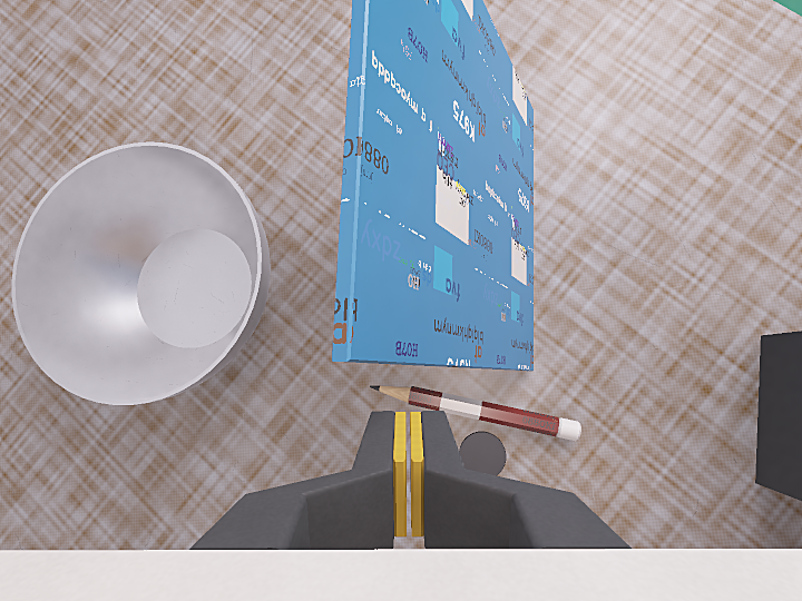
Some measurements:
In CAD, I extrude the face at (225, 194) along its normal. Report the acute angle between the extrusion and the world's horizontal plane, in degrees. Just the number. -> 26
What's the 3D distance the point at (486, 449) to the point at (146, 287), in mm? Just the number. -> 184
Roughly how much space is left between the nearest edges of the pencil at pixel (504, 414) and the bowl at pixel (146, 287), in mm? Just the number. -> 57
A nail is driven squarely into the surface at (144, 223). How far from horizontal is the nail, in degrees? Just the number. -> 38
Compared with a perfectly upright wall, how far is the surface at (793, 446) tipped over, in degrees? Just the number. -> 0
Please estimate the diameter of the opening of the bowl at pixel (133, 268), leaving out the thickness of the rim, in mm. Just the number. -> 106
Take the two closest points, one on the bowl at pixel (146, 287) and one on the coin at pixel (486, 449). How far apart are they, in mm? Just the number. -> 104
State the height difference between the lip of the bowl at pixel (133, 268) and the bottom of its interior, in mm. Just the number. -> 45
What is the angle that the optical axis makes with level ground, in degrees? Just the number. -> 79
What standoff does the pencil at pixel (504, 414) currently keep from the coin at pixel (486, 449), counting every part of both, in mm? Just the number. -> 5
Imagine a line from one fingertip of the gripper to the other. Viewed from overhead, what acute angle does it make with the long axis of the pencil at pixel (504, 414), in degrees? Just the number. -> 12
